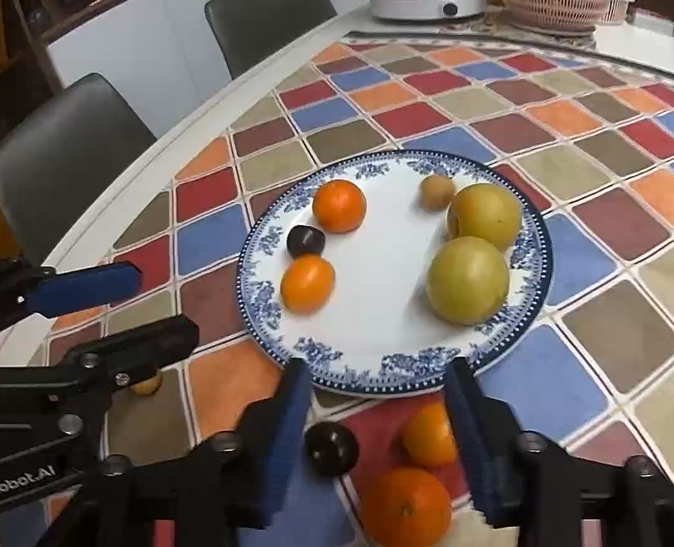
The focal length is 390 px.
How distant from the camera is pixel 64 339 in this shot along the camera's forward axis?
290 millimetres

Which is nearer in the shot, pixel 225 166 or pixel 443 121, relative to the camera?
pixel 443 121

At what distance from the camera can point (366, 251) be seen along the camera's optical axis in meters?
0.276

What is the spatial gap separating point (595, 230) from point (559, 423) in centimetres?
15.6

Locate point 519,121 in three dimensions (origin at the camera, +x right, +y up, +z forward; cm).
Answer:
(18.8, 16.0, 35.4)

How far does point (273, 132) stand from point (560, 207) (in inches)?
12.48

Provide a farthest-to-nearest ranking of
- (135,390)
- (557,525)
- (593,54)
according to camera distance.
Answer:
(593,54) > (135,390) > (557,525)

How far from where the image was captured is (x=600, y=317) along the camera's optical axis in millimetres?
203

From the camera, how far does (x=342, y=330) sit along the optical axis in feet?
0.777

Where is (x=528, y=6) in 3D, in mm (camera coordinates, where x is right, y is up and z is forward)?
(316, 460, 494)

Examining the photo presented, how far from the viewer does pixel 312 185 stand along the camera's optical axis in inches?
12.76

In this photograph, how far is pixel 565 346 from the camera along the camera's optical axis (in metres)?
0.199

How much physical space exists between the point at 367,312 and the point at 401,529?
0.136m

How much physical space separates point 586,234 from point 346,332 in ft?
0.621

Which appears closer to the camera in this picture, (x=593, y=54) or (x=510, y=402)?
(x=510, y=402)

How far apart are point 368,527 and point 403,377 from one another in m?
0.082

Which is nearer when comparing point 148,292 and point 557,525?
point 557,525

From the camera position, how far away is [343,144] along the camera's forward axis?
0.379 metres

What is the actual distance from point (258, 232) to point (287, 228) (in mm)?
24

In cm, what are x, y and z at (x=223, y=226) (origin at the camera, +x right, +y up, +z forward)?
(-10.1, 4.0, 33.5)

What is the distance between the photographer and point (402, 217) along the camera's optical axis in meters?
0.289

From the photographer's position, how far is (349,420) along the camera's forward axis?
0.204 metres

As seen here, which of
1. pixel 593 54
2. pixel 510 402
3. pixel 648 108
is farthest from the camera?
pixel 593 54
